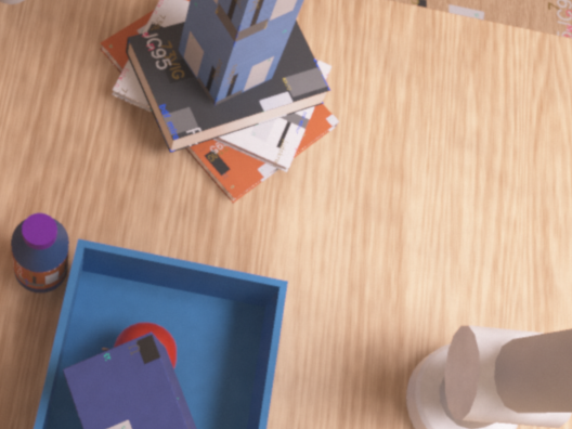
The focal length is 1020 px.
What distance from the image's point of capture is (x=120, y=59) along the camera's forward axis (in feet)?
3.54

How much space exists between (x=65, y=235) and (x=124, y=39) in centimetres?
26.4

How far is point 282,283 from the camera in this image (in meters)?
0.96

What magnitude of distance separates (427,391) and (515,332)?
130mm

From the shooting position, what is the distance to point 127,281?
100.7 cm

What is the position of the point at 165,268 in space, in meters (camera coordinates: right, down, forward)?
(-0.114, 0.051, 0.958)

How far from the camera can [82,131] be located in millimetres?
1057

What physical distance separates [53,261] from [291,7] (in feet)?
1.03

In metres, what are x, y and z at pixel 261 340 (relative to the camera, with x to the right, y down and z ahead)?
(-0.024, 0.125, 1.005)

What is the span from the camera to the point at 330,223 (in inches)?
42.48

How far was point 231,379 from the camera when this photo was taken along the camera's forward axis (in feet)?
3.26

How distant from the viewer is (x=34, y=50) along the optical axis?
3.536ft

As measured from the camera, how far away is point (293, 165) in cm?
109.4
